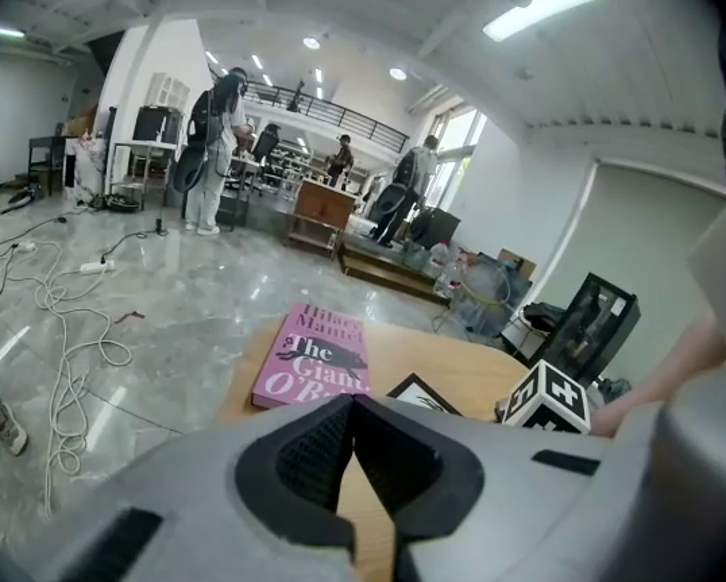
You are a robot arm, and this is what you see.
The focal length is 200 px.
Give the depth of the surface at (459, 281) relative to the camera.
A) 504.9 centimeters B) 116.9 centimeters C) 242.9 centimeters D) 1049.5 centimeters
C
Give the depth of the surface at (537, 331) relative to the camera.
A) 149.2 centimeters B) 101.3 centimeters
A
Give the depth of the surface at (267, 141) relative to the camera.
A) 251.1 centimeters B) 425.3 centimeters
A
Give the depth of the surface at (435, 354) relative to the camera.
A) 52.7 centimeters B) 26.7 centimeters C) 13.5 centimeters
A
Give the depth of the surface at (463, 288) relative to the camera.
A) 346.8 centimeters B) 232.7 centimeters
B
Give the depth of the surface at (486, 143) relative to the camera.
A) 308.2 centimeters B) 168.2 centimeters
A
